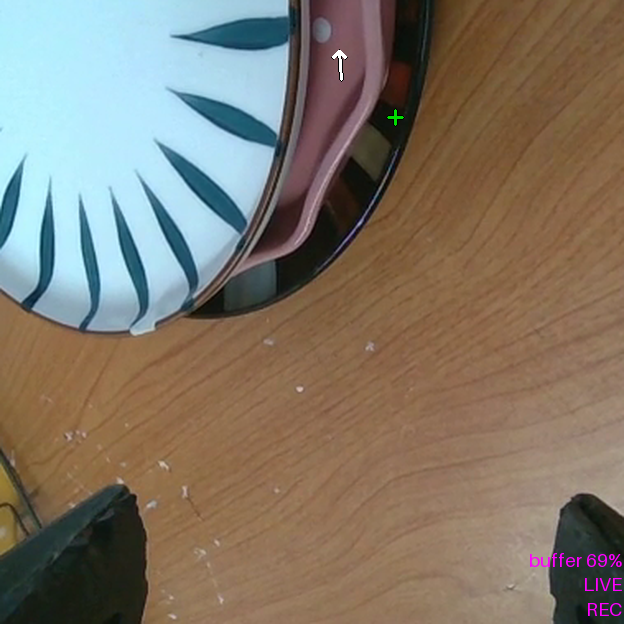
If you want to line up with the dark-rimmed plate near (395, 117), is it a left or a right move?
Easy: right.
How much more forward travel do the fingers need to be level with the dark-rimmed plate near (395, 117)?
Looks like 11 cm.
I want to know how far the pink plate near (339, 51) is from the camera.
Its depth is about 16 cm.
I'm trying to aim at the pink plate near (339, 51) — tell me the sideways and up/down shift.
Move 0 cm left and 5 cm up to align with the pink plate near (339, 51).
